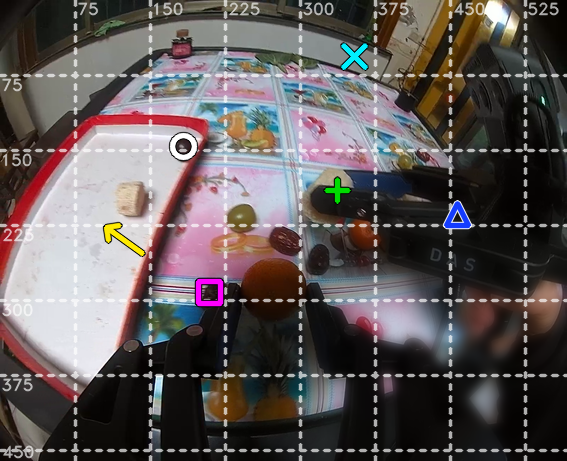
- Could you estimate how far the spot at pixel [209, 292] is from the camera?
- 14.9 centimetres
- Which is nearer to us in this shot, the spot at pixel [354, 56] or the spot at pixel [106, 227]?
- The spot at pixel [106, 227]
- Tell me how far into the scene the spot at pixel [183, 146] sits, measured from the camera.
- 20.5 centimetres
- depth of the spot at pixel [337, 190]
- 12.5 centimetres
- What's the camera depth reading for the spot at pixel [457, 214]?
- 7.4 centimetres
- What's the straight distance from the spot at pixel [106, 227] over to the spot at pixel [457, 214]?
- 25.6 centimetres
